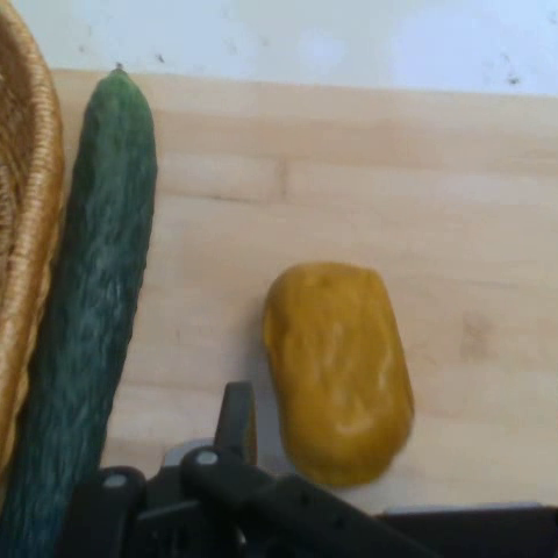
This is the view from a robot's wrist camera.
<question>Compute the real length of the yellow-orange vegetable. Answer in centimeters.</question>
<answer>The object referred to as the yellow-orange vegetable is roughly 9.3 cm long.</answer>
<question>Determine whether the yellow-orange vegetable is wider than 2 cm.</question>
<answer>yep</answer>
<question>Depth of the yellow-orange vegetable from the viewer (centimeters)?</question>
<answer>Seen from the camera, the yellow-orange vegetable lies at a depth of 27.5 cm.</answer>
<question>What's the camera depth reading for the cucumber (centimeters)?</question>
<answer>From where the picture was taken, the cucumber is about 29.0 cm away.</answer>
